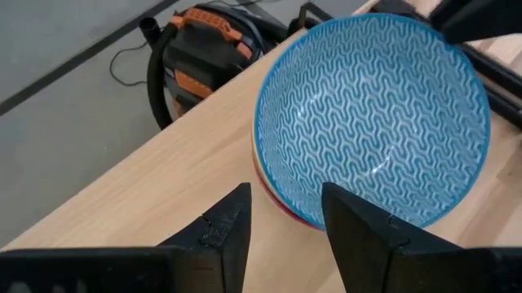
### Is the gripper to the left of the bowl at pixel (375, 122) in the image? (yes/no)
yes

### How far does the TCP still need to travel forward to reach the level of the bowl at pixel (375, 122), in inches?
Looks like 2.5 in.

